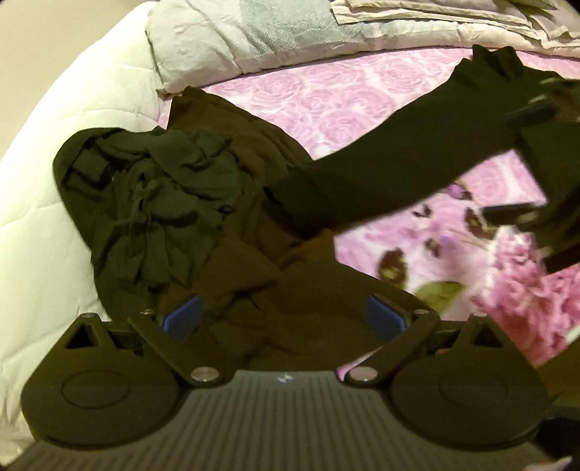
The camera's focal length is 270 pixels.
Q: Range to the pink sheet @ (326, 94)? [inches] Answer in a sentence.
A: Relative to the camera, the pink sheet @ (326, 94) sits at a depth of 18.7 inches.
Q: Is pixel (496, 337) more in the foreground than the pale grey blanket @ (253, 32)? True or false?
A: true
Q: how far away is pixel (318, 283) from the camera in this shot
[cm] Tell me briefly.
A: The depth of pixel (318, 283) is 28.7 centimeters.
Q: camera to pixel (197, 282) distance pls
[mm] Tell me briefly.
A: Pixel (197, 282) is at a depth of 286 millimeters.
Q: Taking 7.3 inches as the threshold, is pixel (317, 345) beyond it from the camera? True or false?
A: true
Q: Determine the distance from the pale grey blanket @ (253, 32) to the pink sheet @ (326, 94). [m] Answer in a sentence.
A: The direct distance between the pale grey blanket @ (253, 32) and the pink sheet @ (326, 94) works out to 0.263 meters.
